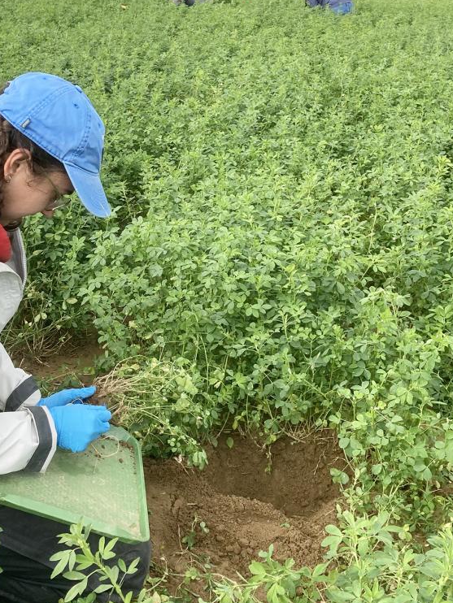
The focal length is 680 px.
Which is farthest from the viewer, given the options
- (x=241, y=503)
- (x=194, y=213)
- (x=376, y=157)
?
(x=376, y=157)

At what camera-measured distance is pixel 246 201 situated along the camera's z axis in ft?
12.7

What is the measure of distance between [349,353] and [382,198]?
1830mm

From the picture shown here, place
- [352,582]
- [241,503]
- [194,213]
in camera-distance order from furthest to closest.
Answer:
[194,213]
[241,503]
[352,582]

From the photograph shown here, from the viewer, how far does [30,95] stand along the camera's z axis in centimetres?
216

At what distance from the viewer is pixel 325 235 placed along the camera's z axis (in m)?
3.71

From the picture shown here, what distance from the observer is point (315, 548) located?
289cm

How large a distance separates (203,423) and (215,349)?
0.44 metres

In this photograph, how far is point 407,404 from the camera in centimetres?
284

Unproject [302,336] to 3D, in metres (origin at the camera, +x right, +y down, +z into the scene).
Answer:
(0.35, 0.16, 3.19)

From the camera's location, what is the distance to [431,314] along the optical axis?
140 inches

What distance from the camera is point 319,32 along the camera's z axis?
36.1 feet

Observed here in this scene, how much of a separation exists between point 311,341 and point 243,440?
641 millimetres

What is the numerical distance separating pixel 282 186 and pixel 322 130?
2.12 m

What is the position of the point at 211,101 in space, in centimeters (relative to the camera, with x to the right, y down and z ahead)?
(-15, -195, 657)

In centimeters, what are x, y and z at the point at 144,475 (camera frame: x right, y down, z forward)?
(-38, 80, 312)

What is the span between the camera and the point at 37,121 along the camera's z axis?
2.13 meters

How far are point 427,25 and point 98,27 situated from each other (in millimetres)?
5750

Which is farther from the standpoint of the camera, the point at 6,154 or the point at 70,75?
the point at 70,75

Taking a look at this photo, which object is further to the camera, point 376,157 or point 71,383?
point 376,157

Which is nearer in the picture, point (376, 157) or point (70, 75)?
point (376, 157)

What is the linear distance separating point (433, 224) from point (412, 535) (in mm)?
1870

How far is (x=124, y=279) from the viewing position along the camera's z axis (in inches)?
134
